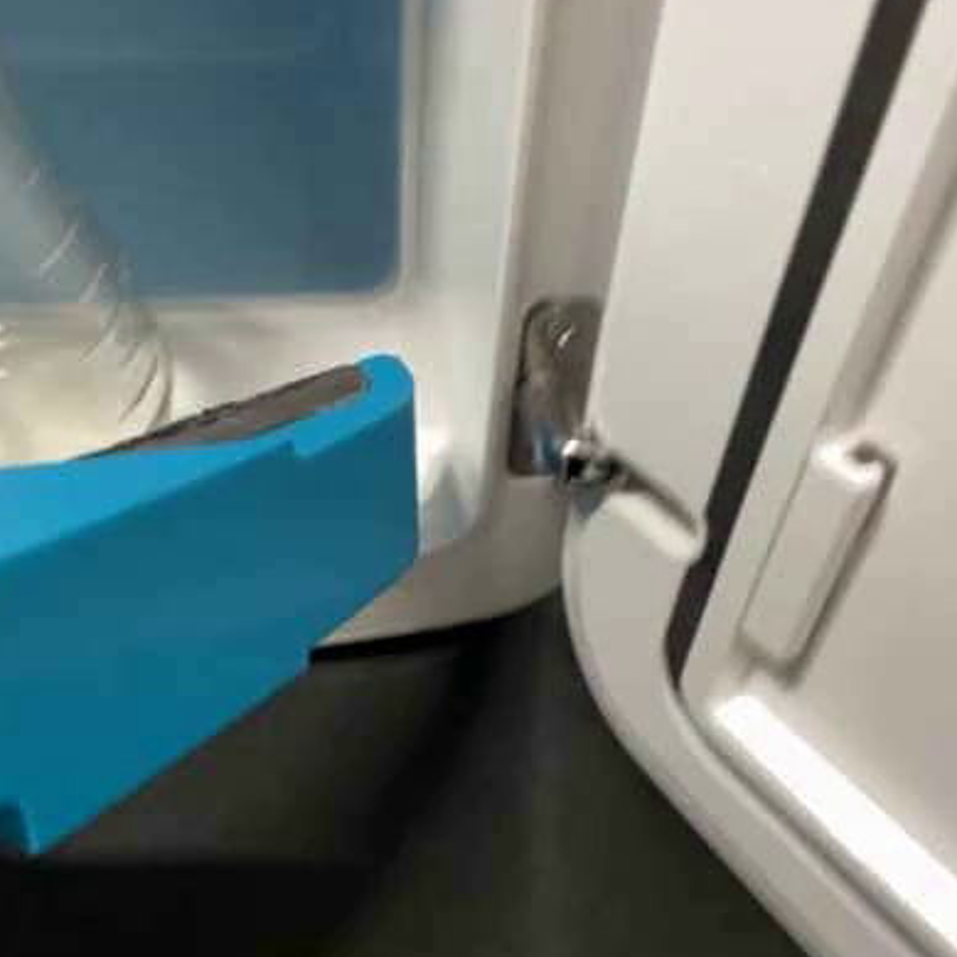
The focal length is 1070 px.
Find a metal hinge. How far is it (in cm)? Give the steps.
Pixel: (554, 444)
Opposite edges: (565, 298), (565, 485)
Size in pixels = 485 - 298 = 187 px
True size ≈ 2.8 cm
Depth = focal length × true size / size in pixels = 1070 × 2.8 / 187 = 16.0 cm
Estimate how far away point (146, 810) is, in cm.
18.7
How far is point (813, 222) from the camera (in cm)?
11.5
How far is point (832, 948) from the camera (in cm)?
16.4
